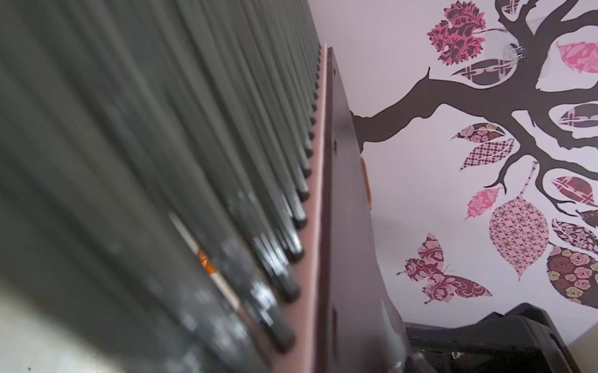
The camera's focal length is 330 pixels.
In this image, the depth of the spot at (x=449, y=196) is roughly 66.2 centimetres.
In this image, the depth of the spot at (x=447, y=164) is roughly 63.8 centimetres.
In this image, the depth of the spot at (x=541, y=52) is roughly 50.9 centimetres.
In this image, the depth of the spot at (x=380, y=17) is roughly 58.2 centimetres.
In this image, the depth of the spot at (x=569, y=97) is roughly 51.6 centimetres.
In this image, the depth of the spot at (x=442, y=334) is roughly 18.9 centimetres.
